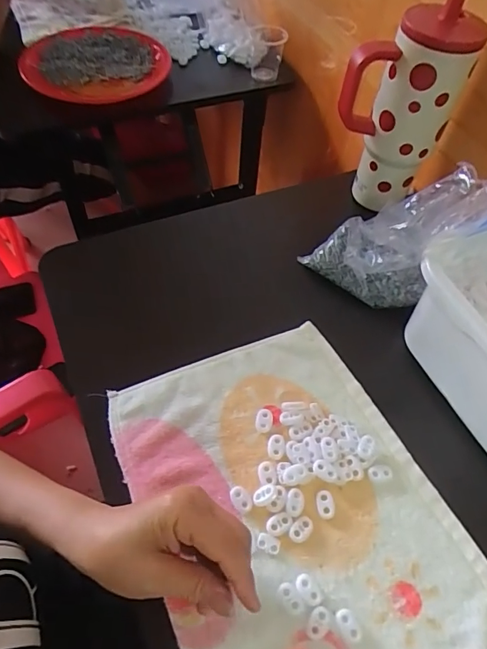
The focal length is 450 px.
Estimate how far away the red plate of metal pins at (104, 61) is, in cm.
74.3
